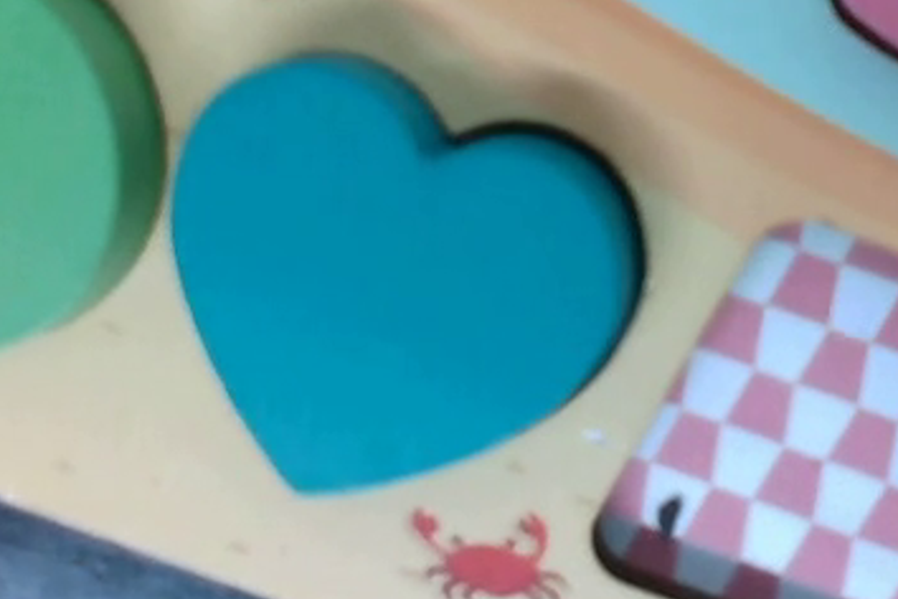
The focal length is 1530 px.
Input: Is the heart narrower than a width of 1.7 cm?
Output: nope
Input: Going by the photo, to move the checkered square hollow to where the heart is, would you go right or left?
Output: left
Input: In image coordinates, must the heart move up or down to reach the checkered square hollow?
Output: down
